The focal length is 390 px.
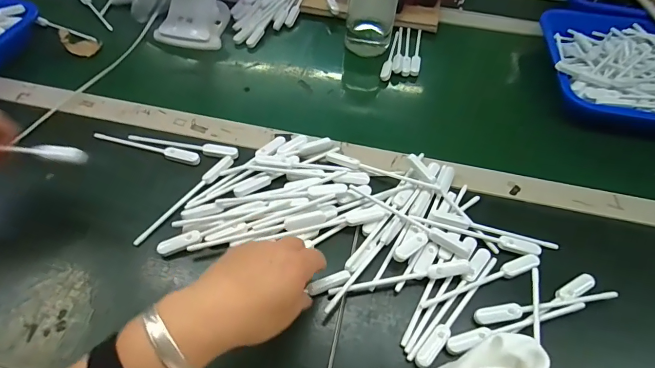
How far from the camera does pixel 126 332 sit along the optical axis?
257 millimetres

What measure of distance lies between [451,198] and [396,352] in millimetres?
187

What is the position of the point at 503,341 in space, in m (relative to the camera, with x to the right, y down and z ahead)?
(0.119, 0.107, 0.265)

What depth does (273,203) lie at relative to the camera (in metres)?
0.43

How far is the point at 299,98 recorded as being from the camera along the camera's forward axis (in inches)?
23.57

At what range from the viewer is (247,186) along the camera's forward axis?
456 mm

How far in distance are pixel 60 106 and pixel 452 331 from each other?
55.5 cm

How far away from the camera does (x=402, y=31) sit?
2.284 ft

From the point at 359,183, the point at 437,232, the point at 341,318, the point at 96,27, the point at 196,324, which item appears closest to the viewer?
the point at 196,324

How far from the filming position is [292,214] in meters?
0.42

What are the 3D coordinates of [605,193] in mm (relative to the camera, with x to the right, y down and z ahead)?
(343, 12, 483)

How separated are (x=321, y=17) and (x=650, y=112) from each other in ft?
1.72

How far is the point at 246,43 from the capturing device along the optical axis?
0.65 metres

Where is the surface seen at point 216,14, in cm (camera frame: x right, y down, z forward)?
(-18.7, -28.7, 66.0)

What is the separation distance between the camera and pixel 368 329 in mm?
368

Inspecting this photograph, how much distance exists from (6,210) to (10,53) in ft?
0.96

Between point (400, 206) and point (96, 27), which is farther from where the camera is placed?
point (96, 27)

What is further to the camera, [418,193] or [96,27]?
[96,27]

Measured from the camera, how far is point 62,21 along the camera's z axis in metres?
0.67

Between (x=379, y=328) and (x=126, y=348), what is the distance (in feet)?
0.71

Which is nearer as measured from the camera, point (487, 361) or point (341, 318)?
point (487, 361)

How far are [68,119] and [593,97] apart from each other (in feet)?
2.34

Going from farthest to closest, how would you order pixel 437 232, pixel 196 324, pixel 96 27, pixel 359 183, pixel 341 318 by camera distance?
pixel 96 27
pixel 359 183
pixel 437 232
pixel 341 318
pixel 196 324
